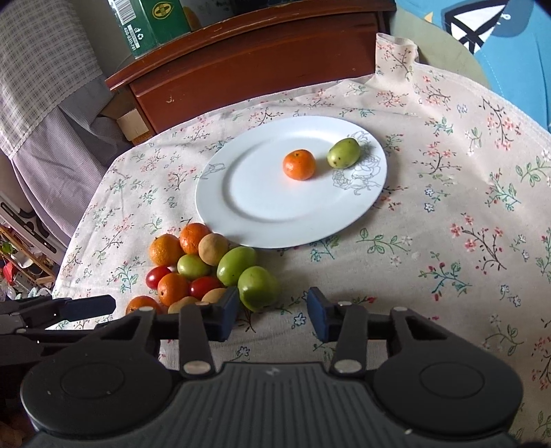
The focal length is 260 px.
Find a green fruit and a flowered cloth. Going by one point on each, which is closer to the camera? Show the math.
Green fruit: pixel (240, 258), depth ≈ 19.1 cm
Flowered cloth: pixel (454, 240), depth ≈ 16.7 cm
Comparison: 16.7 < 19.1
Closer: flowered cloth
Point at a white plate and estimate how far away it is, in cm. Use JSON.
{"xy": [245, 198], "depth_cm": 25.9}
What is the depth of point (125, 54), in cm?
58.4
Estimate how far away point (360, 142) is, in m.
0.256
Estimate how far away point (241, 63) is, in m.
0.341
